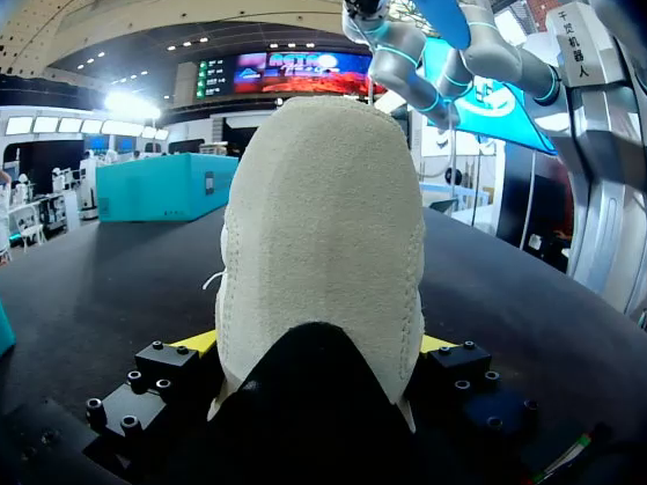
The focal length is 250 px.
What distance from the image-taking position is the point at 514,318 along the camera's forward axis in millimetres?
162

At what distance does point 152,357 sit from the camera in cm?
6.2

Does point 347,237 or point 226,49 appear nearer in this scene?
point 347,237

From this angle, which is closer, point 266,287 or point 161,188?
point 266,287

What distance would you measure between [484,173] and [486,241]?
3.007 metres

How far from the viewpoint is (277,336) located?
0.070m

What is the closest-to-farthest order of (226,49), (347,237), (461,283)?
(347,237)
(461,283)
(226,49)

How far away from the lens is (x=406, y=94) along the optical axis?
0.488m

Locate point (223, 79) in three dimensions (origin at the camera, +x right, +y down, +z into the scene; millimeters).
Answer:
(-2407, -4010, 4666)

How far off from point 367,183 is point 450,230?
18.68 inches

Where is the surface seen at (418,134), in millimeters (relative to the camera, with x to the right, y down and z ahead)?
(1974, -2208, 4440)

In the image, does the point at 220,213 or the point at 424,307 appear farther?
the point at 220,213

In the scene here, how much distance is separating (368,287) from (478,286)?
0.733 feet

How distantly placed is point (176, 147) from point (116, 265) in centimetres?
590.3

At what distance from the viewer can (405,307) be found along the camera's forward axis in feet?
0.241

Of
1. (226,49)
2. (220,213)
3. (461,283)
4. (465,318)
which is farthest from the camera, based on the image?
(226,49)

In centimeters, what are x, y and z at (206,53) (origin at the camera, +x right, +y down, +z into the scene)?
(-284.6, -468.0, 419.3)

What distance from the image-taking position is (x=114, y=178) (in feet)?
1.289

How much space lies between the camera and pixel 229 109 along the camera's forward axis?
5.060m

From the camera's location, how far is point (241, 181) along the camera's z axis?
7.5cm

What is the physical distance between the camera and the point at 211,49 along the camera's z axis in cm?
407.4

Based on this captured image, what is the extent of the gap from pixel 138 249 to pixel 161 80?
6.564 meters

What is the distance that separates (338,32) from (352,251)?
6.351 meters
